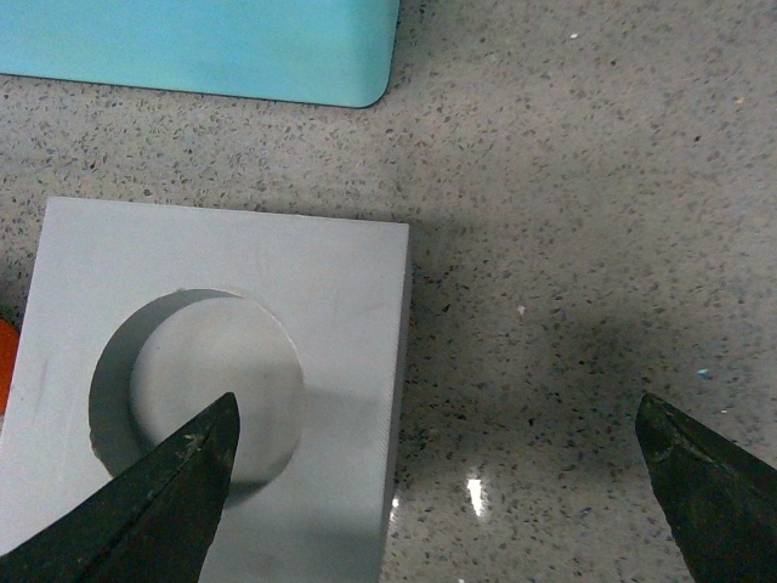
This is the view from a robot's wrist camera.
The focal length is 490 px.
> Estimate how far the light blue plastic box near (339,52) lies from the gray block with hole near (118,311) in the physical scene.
~4.1 in
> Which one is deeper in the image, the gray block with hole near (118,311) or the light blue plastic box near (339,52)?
the light blue plastic box
